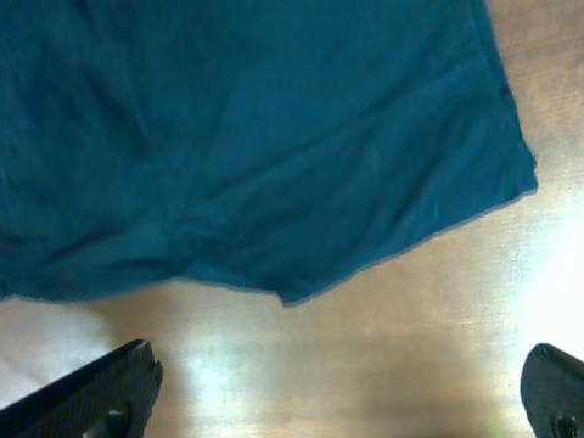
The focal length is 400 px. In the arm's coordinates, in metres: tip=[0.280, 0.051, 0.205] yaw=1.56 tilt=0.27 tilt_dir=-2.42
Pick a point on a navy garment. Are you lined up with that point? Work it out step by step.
Navy garment: pixel (239, 144)
Where the gripper would land: (392, 205)
Offset right in the image: about -0.118 m
Offset up in the image: about 0.043 m
Image right, in the arm's axes = (cos(yaw), sin(yaw)) = (cos(1.56), sin(1.56)) = (0.011, 1.000)
Image up, in the arm's axes = (-sin(yaw), cos(yaw)) = (-1.000, 0.011)
Move = offset right * image right + offset up * image up = -0.118 * (0.011, 1.000) + 0.043 * (-1.000, 0.011) = (-0.044, -0.118) m
Target = tip + move = (0.280, 0.051) + (-0.044, -0.118) = (0.236, -0.067) m
Length of the move = sqrt((-0.044)^2 + (-0.118)^2) = 0.126 m
Lined up (within 0.02 m)? 0.126 >= 0.02, so no
